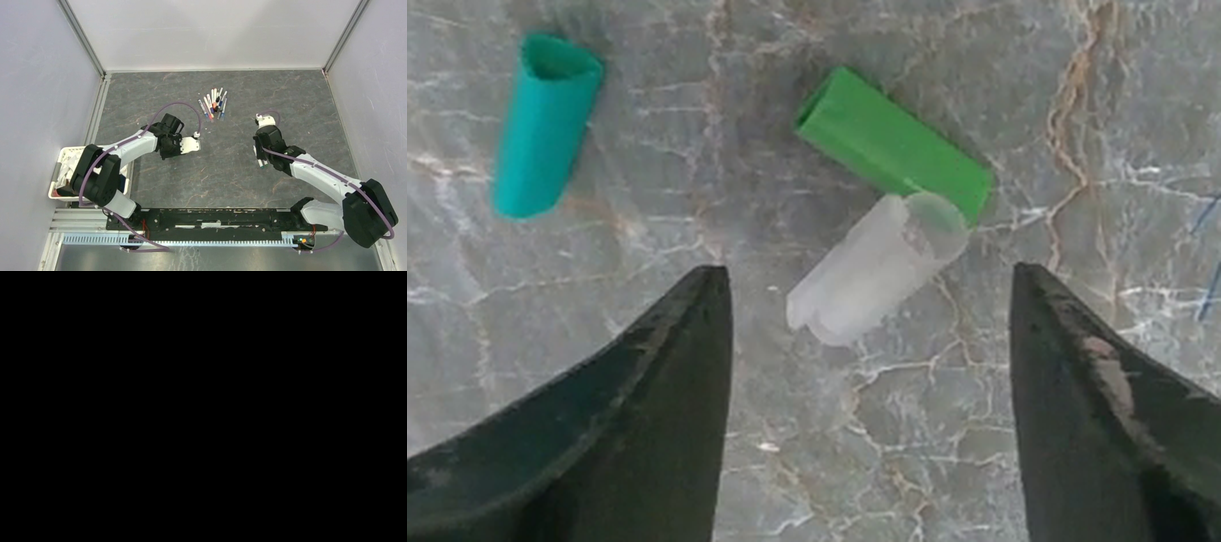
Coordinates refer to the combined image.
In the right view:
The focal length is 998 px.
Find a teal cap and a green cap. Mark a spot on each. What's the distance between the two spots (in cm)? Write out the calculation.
Teal cap: pixel (545, 125), depth ≈ 15.6 cm
Green cap: pixel (892, 143), depth ≈ 14.9 cm
Difference in the image plane ≈ 5.5 cm
Depth difference = 15.6 − 14.9 = 0.7 cm
Distance = √(difference in the image plane² + depth difference²) = √(5.5² + 0.7²) = 5.5 cm
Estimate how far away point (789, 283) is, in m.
0.178
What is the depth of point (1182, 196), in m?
0.156
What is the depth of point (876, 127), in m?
0.148
